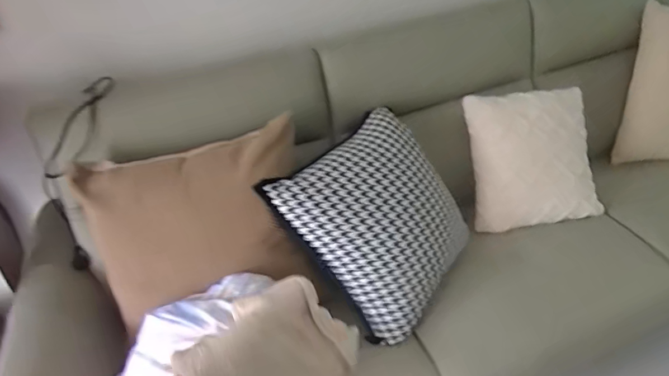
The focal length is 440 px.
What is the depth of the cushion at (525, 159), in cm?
130.9
